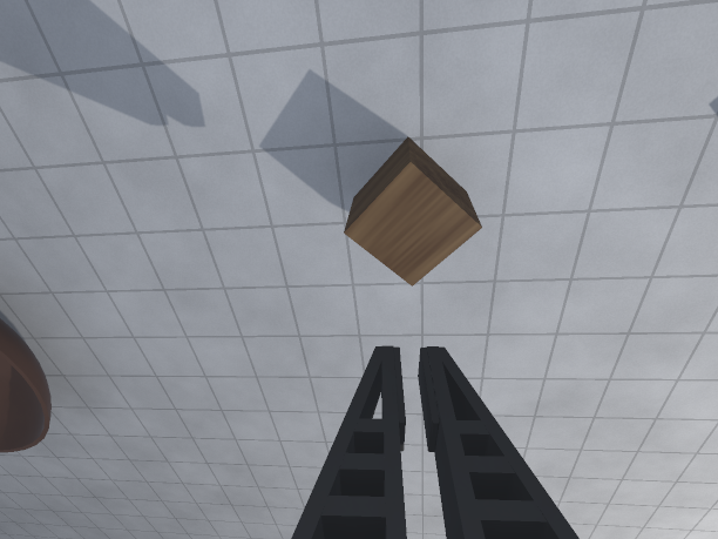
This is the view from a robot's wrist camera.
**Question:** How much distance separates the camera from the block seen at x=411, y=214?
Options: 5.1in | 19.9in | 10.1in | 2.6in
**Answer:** 5.1in

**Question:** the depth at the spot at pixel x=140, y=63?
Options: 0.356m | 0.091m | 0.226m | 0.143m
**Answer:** 0.143m

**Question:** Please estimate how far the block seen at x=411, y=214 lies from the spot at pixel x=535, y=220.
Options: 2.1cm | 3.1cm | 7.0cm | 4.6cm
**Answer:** 7.0cm

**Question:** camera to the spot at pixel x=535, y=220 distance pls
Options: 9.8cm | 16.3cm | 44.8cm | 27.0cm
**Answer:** 16.3cm

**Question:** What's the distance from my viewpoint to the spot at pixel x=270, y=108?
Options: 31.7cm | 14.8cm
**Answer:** 14.8cm

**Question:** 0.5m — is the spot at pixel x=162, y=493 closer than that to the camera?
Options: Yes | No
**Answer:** Yes

